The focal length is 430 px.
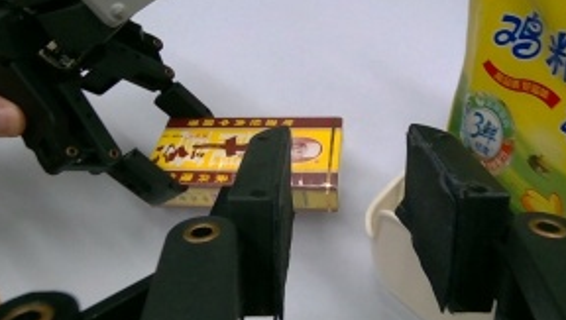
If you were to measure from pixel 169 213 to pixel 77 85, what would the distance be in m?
0.11

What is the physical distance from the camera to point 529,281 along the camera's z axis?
62 mm

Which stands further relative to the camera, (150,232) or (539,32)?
(150,232)

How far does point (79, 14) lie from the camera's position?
8.08 inches

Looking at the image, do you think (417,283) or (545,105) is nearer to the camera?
(545,105)

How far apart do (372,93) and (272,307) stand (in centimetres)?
30.7

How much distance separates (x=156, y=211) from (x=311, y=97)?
0.510 ft

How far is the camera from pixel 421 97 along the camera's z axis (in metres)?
0.35

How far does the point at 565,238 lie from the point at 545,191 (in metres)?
0.14

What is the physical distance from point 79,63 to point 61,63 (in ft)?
0.05

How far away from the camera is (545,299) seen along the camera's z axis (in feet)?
0.19

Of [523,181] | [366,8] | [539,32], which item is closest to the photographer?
[539,32]

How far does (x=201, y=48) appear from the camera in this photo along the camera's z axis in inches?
16.81

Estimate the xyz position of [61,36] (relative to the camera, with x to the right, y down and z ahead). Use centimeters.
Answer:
(-10.8, -6.1, 21.3)

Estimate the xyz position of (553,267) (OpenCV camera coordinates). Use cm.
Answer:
(3.9, 1.6, 6.0)

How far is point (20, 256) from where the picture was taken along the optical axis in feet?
0.97

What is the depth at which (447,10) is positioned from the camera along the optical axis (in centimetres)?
43.1

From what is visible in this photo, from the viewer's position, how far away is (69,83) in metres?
0.23

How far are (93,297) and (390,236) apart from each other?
18.5 cm

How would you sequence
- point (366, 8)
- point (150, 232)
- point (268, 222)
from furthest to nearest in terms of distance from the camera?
point (366, 8) → point (150, 232) → point (268, 222)

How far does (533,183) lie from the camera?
18.7cm

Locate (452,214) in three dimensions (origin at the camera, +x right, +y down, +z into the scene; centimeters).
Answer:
(3.0, 1.0, 7.4)

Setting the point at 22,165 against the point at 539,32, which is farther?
the point at 22,165
